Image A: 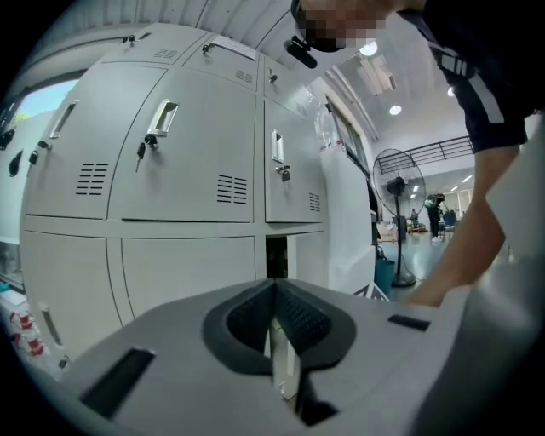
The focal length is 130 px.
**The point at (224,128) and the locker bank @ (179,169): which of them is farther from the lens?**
the point at (224,128)

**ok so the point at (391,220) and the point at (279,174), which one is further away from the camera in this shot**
the point at (391,220)

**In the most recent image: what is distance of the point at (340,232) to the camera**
roughly 46.3 centimeters

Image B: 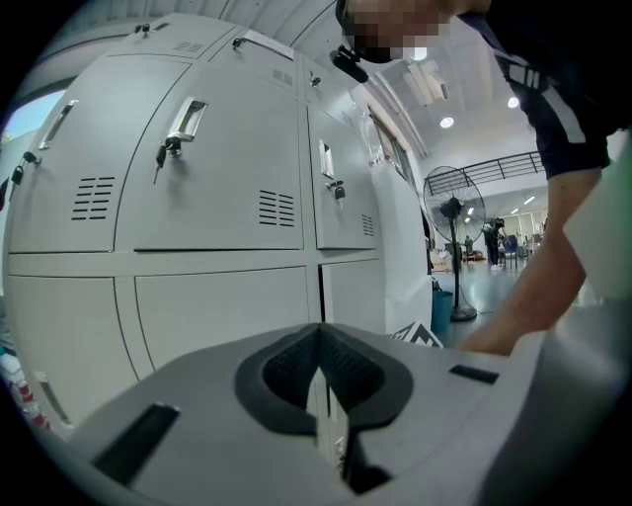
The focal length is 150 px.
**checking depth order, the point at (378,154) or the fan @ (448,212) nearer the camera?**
the point at (378,154)

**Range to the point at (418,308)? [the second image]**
roughly 52.5 centimeters

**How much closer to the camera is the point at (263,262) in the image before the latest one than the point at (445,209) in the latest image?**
84.2 centimeters

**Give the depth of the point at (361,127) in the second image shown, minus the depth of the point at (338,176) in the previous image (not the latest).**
22.6 centimeters

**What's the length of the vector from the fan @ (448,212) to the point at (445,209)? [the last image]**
roughly 4.7 centimeters

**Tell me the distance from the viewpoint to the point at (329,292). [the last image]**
roughly 30.4 centimeters

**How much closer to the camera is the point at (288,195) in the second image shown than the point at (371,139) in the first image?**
421.5 centimeters

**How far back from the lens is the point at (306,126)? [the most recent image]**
roughly 31.2 centimeters

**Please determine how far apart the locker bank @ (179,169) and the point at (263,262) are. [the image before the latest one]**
roughly 26.3 centimeters

